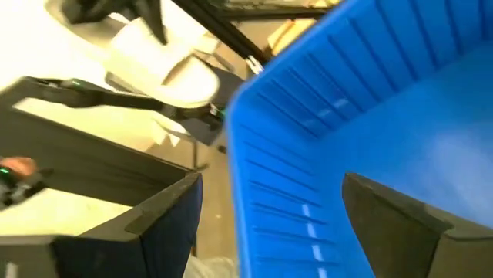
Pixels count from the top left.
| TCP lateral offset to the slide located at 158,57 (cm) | left by 12 |
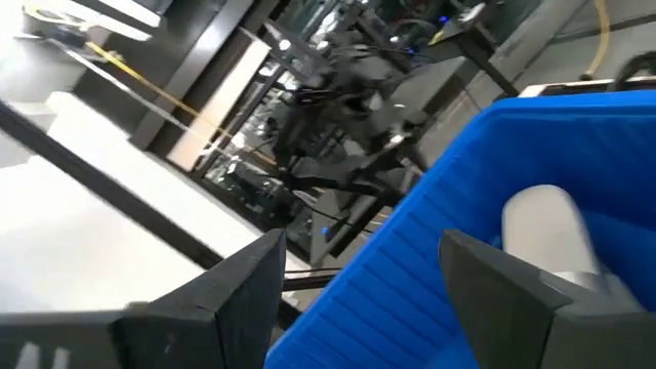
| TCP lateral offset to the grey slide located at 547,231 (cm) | right by 23 |
